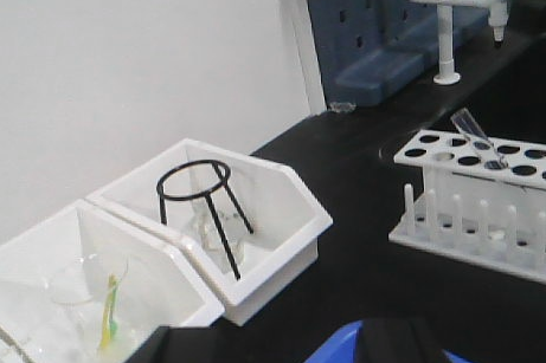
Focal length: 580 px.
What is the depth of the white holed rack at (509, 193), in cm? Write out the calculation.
Actual size ≈ 13.6 cm
Edges: (496, 269), (519, 141)
Apparent size = sqrt((519 - 496)^2 + (269 - 141)^2) = 130 px
Depth = focal length * actual size / apparent size = 580 * 13.6 / 130 = 60.7 cm
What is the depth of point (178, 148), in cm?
74.6
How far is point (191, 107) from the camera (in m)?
0.827
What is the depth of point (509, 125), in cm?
108.9
